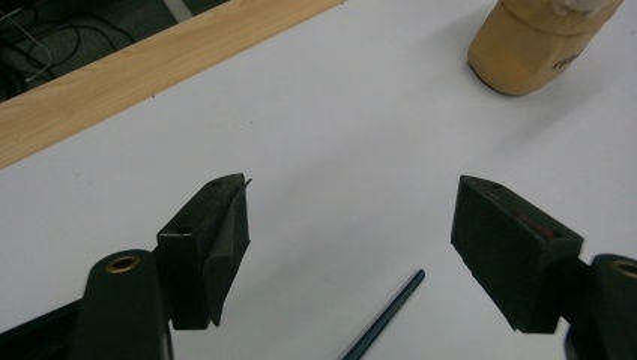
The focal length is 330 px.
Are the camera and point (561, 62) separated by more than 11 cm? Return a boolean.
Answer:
true
